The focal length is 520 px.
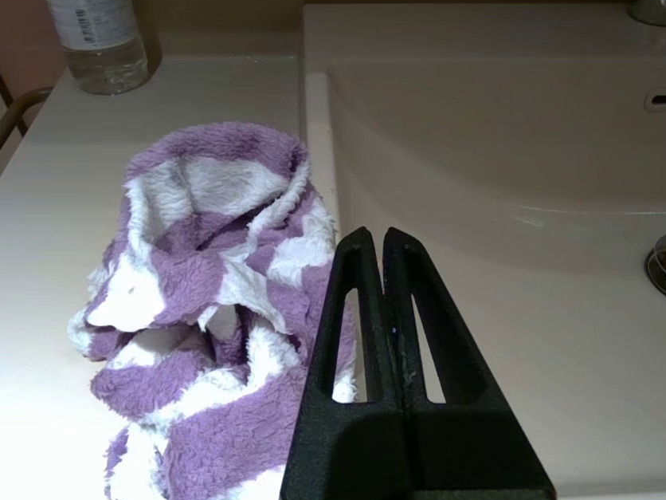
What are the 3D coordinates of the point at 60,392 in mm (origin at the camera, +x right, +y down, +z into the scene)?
(-138, 72, 259)

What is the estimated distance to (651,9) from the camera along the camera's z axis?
0.470m

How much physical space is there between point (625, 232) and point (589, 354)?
0.450 feet

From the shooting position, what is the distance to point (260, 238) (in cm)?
23.5

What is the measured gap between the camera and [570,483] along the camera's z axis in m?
0.263

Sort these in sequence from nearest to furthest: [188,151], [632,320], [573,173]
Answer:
[188,151], [632,320], [573,173]

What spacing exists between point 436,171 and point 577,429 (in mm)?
244

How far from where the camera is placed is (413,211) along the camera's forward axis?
425mm

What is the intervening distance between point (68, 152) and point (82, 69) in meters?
0.111

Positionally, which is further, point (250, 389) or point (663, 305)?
point (663, 305)

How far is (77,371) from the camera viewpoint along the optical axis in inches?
10.57

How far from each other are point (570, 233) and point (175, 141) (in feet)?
1.041

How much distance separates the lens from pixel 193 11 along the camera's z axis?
0.535 metres

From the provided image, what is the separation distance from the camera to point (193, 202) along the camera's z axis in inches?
9.25

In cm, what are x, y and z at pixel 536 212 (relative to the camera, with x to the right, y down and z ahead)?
(16.9, -3.1, 43.0)

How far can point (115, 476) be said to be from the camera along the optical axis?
190 millimetres

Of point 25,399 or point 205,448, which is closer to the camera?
point 205,448

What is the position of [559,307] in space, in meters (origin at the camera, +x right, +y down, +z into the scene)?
(0.156, 0.040, 0.355)

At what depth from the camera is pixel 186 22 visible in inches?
21.27

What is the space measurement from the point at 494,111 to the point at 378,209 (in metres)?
0.130

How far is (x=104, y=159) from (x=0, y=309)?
0.159 m

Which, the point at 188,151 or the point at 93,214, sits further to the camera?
the point at 93,214

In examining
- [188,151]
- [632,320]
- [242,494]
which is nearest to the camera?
[242,494]
